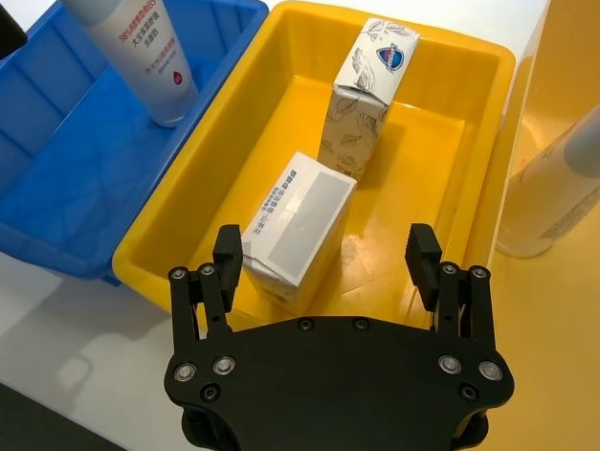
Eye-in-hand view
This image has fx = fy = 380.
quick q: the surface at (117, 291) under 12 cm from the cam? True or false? False.
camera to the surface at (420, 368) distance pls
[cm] The depth is 10.8 cm.
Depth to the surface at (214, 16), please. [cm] The camera is 31.3 cm from the surface at (214, 16).
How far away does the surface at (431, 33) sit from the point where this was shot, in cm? It's 26.2 cm away.
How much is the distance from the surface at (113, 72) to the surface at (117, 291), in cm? Around 22.2 cm.
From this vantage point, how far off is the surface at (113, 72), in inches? Estimated at 14.3 in.
